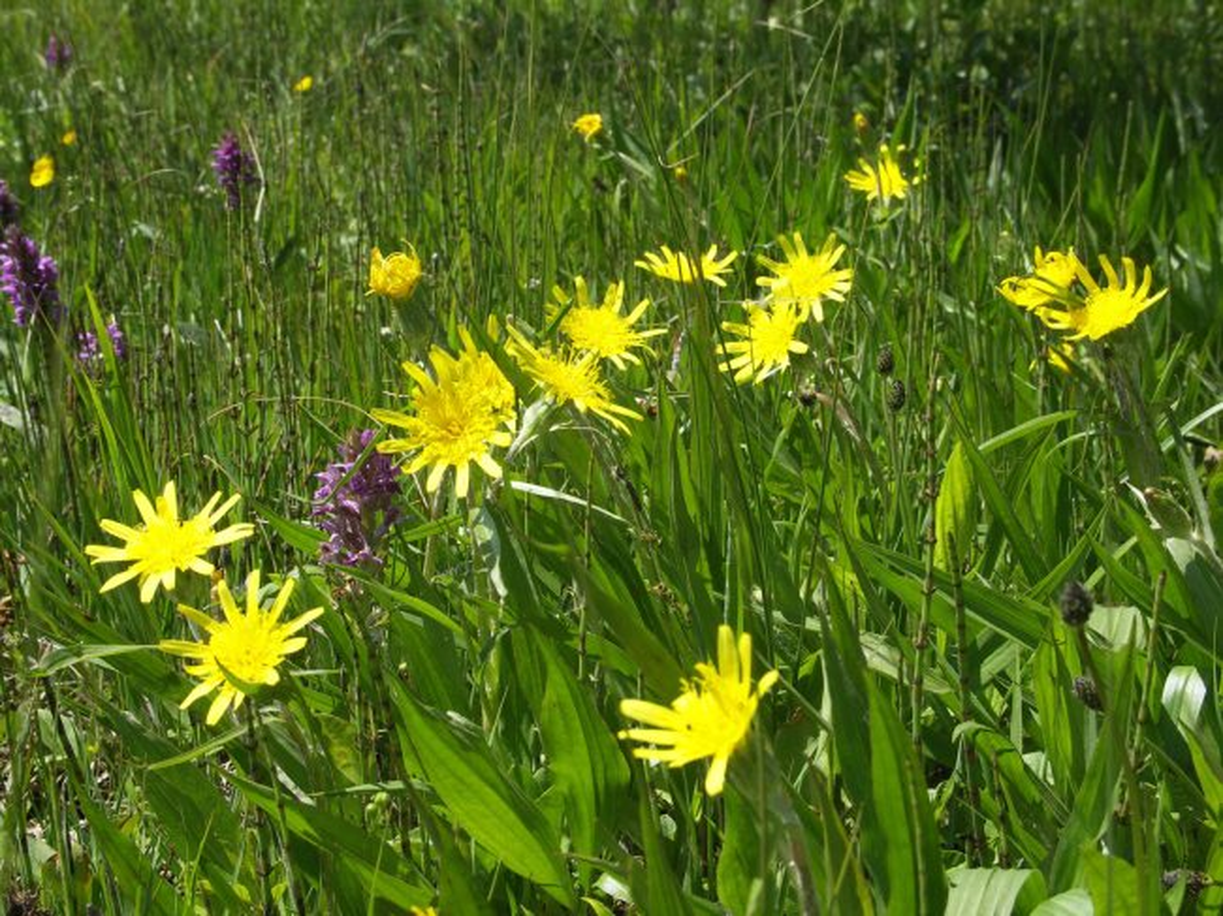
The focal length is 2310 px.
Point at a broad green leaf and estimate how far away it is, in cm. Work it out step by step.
Position in the image: (484, 798)
Opposite edges: (388, 681), (572, 901)
Apparent span = √((572 − 388)² + (901 − 681)²) = 287 px
Physical span ≈ 8.5 cm
Distance from the camera = focal length × physical span ÷ apparent span = 2310 × 8.5 ÷ 287 = 68.4 cm
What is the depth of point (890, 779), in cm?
64.5
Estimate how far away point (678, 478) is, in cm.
83.4
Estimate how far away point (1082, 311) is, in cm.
76.3
